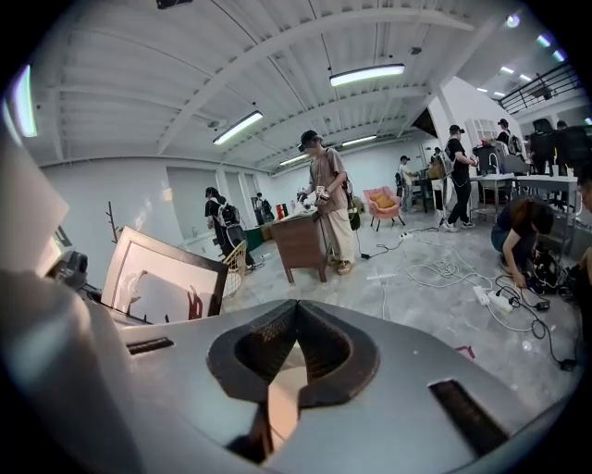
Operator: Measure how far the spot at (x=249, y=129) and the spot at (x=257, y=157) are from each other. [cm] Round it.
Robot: approximately 191 cm
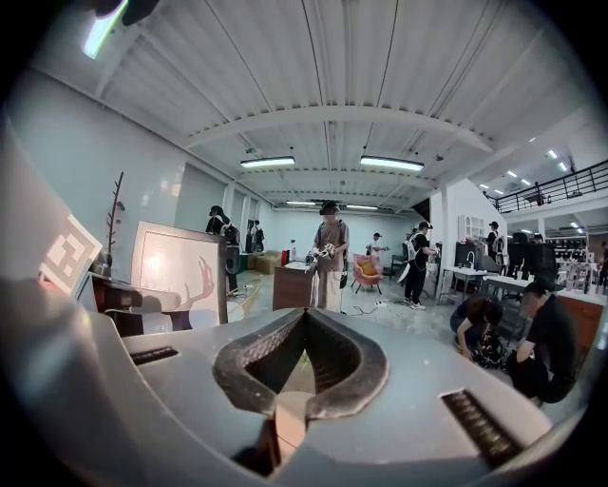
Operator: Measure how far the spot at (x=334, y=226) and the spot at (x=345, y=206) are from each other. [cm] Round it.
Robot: approximately 323 cm
